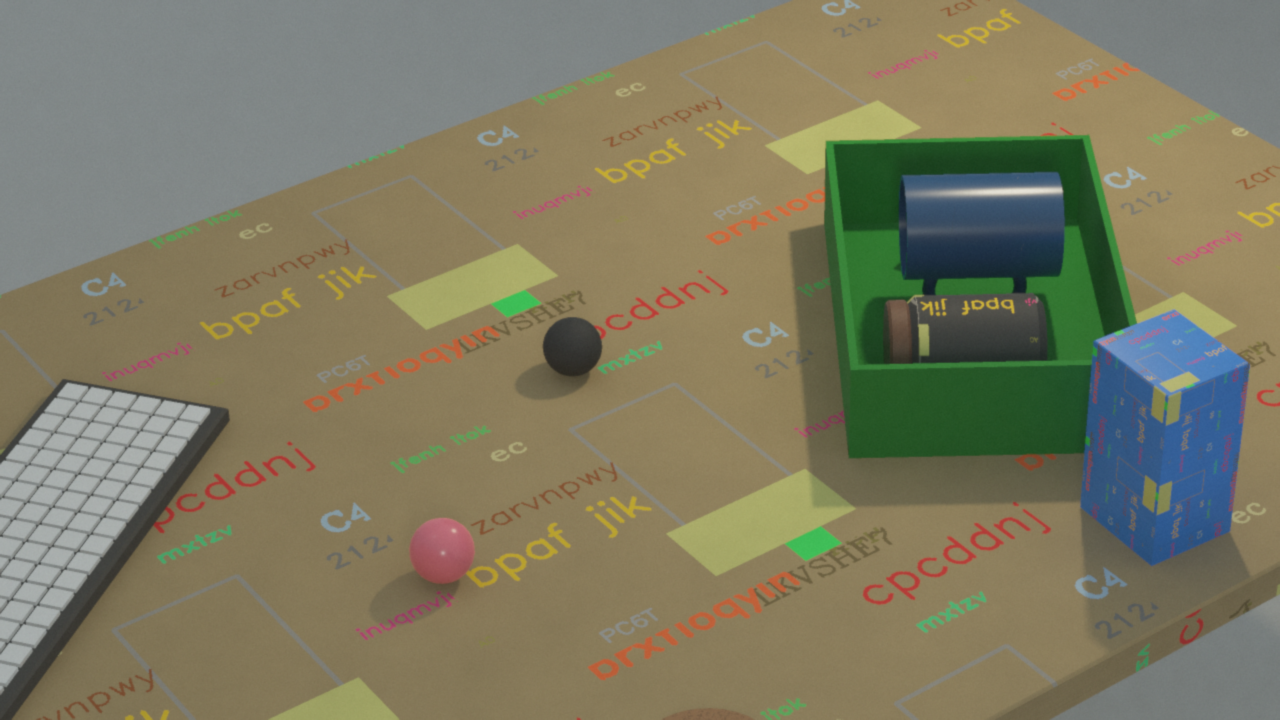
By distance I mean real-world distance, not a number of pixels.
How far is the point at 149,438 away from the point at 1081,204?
726 mm

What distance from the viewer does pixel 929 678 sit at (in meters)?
1.823

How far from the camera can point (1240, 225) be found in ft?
7.350

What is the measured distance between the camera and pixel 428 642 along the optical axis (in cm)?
186.2

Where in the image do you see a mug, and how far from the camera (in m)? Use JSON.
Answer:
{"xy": [981, 227], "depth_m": 2.072}

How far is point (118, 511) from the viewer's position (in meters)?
1.953

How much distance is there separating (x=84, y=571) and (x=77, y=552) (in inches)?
0.96

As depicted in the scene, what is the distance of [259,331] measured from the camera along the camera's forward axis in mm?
2153

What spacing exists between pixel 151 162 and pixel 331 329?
1539mm

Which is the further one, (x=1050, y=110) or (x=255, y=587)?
(x=1050, y=110)

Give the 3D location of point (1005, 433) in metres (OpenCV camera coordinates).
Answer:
(0.250, 0.050, 1.999)

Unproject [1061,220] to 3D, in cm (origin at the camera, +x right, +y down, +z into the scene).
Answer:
(29.9, -9.9, 207.2)

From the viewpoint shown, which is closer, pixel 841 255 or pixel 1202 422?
pixel 1202 422

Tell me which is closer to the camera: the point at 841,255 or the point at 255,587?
the point at 255,587

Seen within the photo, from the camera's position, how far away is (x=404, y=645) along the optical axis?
186.1cm

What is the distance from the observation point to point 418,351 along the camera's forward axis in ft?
6.980

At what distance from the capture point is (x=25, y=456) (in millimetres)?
2006

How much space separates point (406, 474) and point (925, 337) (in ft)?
1.214

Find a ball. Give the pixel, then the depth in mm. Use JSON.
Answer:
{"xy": [572, 346], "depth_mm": 2069}
